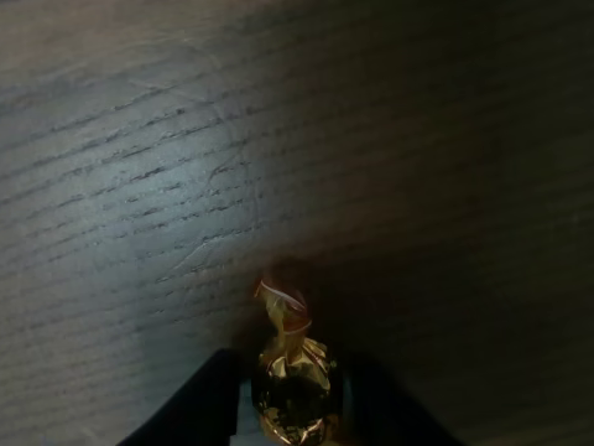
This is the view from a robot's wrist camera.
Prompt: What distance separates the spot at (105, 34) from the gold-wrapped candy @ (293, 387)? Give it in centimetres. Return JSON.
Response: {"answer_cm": 8.3}

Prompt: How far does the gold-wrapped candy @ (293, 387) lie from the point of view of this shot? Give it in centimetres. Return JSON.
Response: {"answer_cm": 8.4}

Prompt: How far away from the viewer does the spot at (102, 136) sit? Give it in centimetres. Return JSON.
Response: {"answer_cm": 9.0}

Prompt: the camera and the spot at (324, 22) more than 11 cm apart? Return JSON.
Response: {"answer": false}

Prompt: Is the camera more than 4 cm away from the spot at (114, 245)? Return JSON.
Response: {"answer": true}

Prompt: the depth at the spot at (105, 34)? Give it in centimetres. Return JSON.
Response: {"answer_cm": 8.5}

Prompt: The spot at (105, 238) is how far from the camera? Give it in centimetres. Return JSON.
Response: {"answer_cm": 9.5}

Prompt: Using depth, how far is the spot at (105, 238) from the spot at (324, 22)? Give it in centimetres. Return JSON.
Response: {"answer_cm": 6.9}

